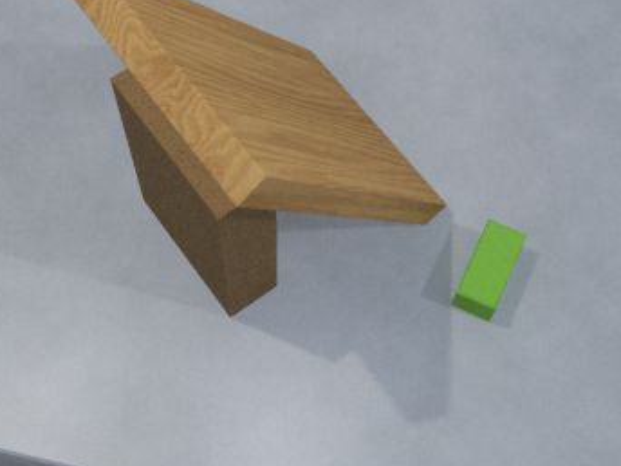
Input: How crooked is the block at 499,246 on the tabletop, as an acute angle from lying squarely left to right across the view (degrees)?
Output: 65 degrees
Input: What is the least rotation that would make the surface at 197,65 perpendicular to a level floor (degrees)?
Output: 34 degrees
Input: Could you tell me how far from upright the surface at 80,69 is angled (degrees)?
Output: 90 degrees
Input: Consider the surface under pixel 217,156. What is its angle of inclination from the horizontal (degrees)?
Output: 34 degrees
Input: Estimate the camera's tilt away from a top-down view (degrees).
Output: 23 degrees
